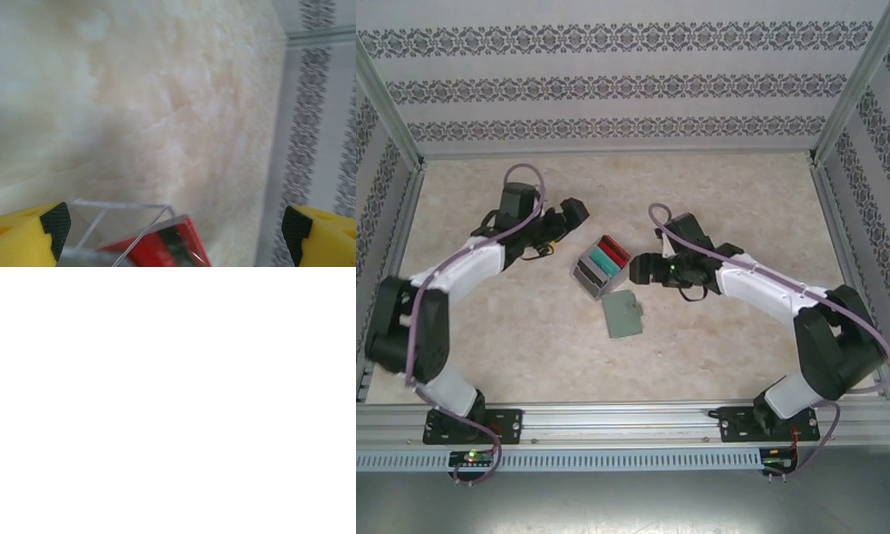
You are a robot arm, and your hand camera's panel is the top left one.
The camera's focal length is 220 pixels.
in gripper-cam coordinates, is the red card seen at (167,245) an up move or a down move?
down

Along the approach axis only, how far from the fingertips to the red card seen at (167,245)? I need it in mm. Digits only.
13

By how much, and which way, is the red card seen at (167,245) off to the side of the gripper? I need it in mm. Digits only. Count right as positive.
-5

